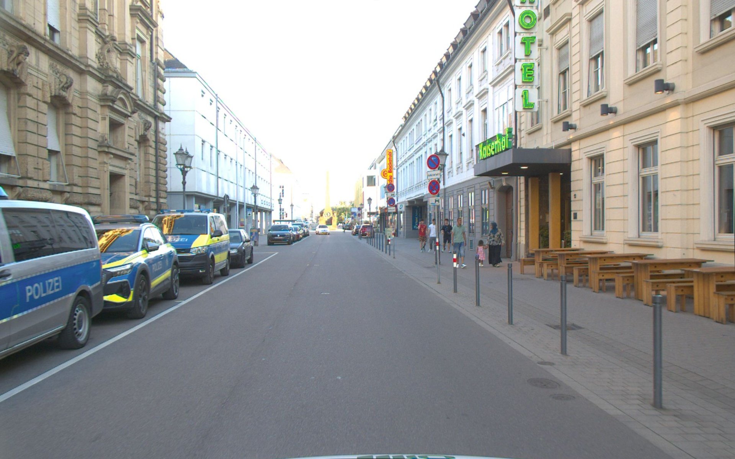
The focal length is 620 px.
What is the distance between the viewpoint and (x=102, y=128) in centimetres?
2560

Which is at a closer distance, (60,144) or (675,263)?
(675,263)

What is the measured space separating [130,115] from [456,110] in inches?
769

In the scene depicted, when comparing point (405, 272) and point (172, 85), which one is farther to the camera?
point (172, 85)

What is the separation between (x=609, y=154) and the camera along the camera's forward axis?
17079 mm

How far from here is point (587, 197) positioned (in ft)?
61.0

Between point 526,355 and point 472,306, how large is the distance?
15.4 ft

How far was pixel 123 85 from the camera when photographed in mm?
27019

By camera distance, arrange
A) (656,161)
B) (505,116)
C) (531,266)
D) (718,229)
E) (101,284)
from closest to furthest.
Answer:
(101,284) → (718,229) → (656,161) → (531,266) → (505,116)

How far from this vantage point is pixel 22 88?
1971 cm

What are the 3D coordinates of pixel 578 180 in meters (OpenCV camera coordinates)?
(6.35, -1.33, 19.16)

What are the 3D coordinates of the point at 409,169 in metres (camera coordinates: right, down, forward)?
(3.61, -5.46, 63.11)

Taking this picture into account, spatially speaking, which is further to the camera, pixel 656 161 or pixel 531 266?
pixel 531 266

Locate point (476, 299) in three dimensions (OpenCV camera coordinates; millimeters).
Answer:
(2165, 1488, 13020)

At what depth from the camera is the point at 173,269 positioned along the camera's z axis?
1315 cm

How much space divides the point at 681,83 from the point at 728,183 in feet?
7.52

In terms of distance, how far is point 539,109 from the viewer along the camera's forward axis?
2369 cm

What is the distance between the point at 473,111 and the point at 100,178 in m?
19.3

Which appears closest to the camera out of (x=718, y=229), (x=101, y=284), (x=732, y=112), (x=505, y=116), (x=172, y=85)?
(x=101, y=284)

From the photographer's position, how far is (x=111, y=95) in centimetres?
2591

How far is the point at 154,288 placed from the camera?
1165 cm

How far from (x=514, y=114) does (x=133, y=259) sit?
19.6 meters

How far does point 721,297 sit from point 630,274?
3.14 metres
